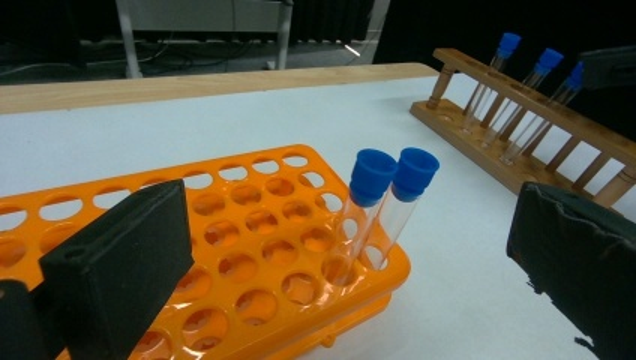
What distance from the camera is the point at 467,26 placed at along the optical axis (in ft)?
3.70

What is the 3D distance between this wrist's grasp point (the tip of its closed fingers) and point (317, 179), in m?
0.14

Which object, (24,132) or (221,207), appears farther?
(24,132)

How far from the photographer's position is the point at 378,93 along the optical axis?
46.1cm

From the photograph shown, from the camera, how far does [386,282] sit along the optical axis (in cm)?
16.9

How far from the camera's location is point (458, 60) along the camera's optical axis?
1.183 feet

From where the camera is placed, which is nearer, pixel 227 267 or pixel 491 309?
pixel 227 267

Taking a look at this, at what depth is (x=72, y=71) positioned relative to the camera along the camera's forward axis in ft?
5.05

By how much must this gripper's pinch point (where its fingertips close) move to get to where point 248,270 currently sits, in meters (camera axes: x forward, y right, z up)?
(0.047, -0.044, -0.037)

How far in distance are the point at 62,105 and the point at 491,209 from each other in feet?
1.46

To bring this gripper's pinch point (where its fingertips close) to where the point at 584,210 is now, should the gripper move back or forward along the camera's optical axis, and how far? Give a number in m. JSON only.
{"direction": "back", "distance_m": 0.046}

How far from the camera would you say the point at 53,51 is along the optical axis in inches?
53.08

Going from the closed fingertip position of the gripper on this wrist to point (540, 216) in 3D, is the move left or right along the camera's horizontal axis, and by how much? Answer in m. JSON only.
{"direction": "right", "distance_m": 0.042}

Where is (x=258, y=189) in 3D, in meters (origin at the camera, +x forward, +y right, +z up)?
(0.199, -0.036, -0.006)

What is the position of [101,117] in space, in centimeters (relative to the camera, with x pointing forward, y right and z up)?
(30.2, -20.3, 5.9)

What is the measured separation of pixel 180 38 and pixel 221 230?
211.4cm

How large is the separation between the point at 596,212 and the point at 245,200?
0.17 metres

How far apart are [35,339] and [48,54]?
1.80 metres

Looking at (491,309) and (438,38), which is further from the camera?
(438,38)

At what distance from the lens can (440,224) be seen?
27.9 centimetres

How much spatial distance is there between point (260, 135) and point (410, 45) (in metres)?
1.24

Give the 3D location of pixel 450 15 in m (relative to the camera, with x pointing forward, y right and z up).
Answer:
(1.177, 0.482, 0.600)

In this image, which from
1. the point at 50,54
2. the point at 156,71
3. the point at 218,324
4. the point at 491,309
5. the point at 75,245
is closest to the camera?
the point at 75,245

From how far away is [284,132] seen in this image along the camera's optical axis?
34.0 cm

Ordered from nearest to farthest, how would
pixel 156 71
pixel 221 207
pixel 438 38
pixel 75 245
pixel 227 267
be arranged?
pixel 75 245 < pixel 227 267 < pixel 221 207 < pixel 438 38 < pixel 156 71

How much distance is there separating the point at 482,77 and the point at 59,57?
5.459ft

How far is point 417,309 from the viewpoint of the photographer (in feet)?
0.70
